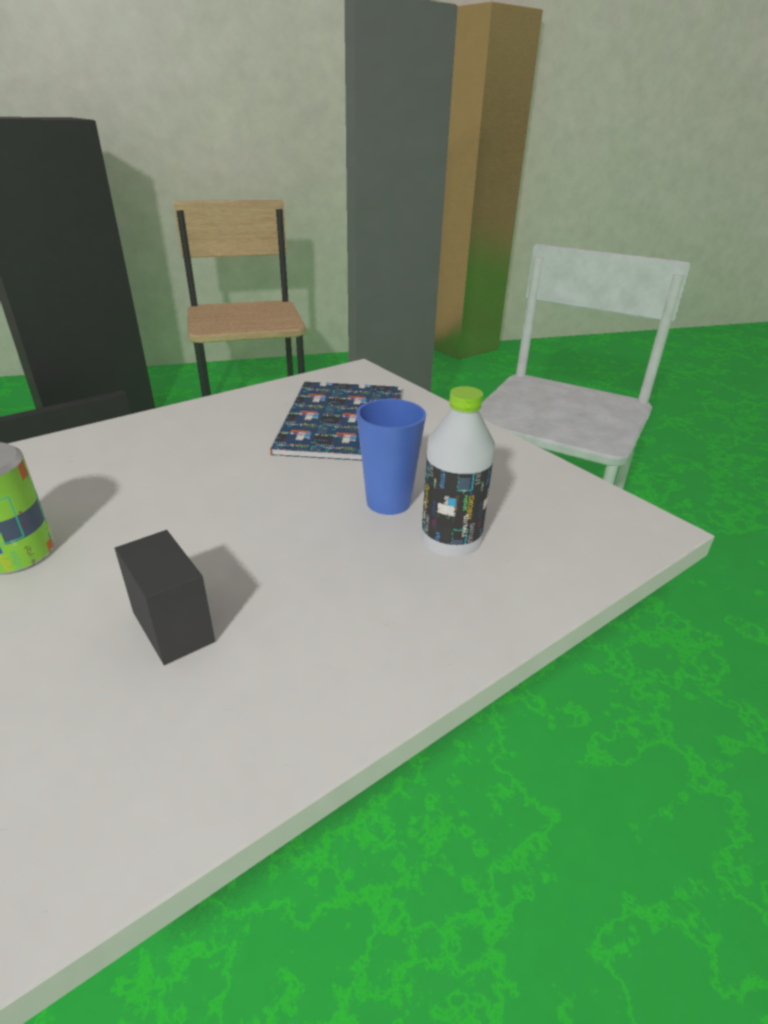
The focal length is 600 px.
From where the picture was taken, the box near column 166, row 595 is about 462mm away.
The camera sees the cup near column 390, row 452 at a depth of 628mm.
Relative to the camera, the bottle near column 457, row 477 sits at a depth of 569mm.
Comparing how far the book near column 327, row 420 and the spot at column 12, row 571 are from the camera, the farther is the book near column 327, row 420.
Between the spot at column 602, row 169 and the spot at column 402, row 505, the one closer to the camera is the spot at column 402, row 505.
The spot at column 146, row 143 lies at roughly 2657mm from the camera.
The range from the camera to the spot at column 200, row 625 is 497mm.
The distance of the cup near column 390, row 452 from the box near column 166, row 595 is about 272mm.
